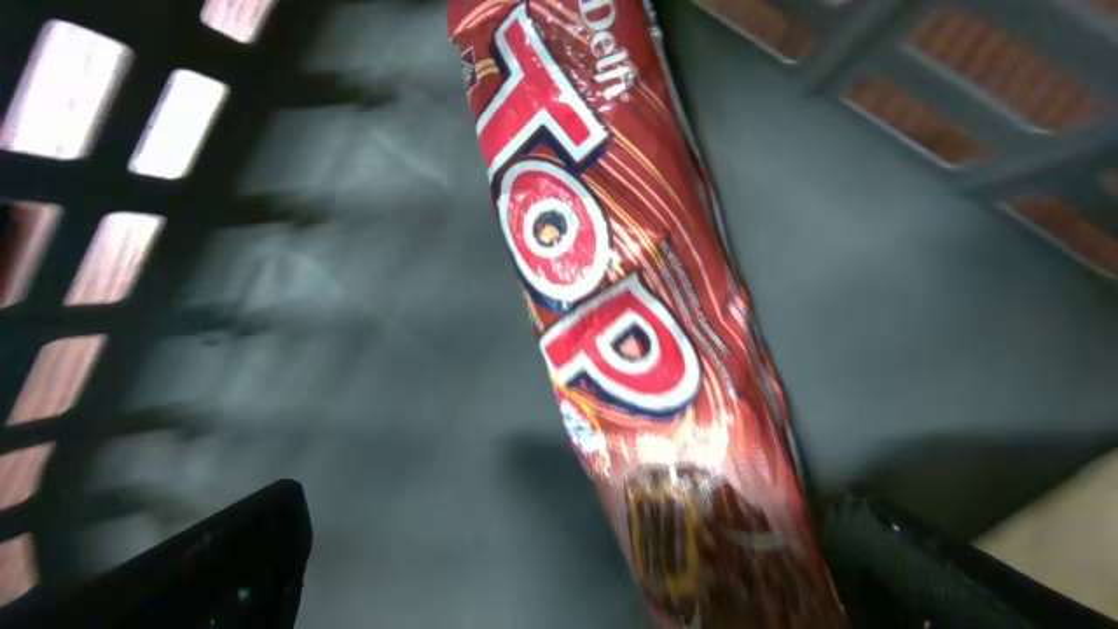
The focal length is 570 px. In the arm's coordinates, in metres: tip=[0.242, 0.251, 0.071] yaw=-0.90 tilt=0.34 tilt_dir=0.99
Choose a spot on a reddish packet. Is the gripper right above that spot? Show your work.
Reddish packet: at (666, 383)
Spot straight below the gripper: (576, 440)
Offset right in the picture: about 0.020 m
Offset up in the picture: about 0.015 m
Picture right, in the arm's axes = (cos(yaw), sin(yaw)) = (cos(-0.90), sin(-0.90)) = (0.622, -0.783)
Picture up, in the arm's axes = (-sin(yaw), cos(yaw)) = (0.783, 0.622)
Move = offset right * picture right + offset up * picture up = 0.020 * (0.622, -0.783) + 0.015 * (0.783, 0.622) = (0.024, -0.006) m
Goal = tip + move = (0.242, 0.251) + (0.024, -0.006) = (0.266, 0.245) m
Length of the move = sqrt(0.024^2 + (-0.006)^2) = 0.025 m
Lined up (within 0.02 m)? 0.025 >= 0.02, so no
